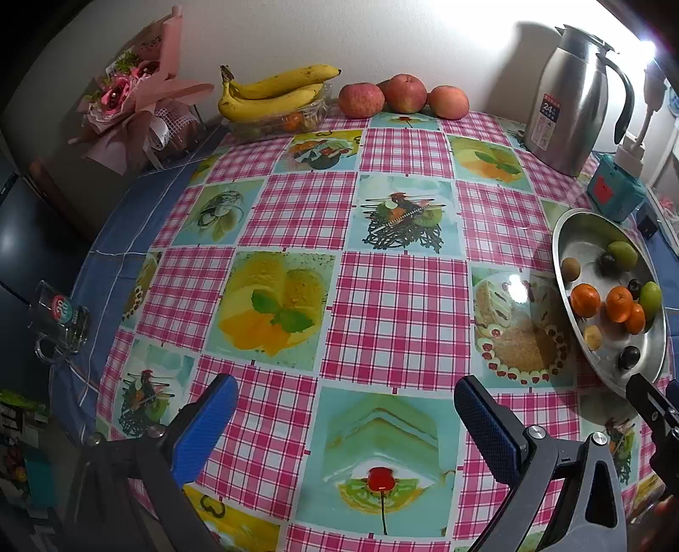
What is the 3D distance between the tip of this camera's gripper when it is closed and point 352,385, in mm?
84

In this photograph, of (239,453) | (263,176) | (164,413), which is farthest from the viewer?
(263,176)

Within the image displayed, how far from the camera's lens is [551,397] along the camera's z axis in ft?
0.564

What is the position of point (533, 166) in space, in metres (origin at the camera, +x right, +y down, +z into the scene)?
(0.305, -0.214, 0.296)

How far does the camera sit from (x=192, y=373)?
224 mm

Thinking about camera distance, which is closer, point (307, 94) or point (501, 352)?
point (501, 352)

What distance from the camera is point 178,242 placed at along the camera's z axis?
1.006 ft

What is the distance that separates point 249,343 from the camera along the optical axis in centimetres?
23.3

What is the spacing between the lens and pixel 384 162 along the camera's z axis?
317 mm

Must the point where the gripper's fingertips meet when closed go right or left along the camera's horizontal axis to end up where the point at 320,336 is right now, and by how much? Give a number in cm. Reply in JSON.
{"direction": "left", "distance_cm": 2.1}

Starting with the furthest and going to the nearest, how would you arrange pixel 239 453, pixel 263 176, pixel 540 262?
pixel 263 176, pixel 540 262, pixel 239 453

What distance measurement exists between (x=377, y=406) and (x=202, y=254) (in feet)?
0.869

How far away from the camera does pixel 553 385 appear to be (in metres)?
0.176

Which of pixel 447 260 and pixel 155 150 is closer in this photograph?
pixel 447 260

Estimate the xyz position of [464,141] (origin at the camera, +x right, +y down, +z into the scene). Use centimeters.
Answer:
(19.1, -25.2, 32.8)

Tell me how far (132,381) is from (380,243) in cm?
33.2

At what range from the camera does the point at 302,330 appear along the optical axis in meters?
0.233

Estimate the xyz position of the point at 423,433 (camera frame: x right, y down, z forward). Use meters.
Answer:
(0.062, 0.106, 0.180)

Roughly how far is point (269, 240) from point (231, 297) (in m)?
0.077

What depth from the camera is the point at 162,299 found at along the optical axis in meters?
0.270

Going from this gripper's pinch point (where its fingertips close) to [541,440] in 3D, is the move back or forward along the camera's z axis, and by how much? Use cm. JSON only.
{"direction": "back", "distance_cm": 7.3}

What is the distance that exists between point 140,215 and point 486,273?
1.859 ft

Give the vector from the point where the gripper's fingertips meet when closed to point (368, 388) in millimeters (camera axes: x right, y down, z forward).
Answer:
(20, 38, 73)

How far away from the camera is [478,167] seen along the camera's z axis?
298 millimetres

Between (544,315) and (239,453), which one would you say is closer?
(239,453)

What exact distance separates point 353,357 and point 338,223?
15.0 cm

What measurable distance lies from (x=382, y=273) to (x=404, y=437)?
5.91 inches
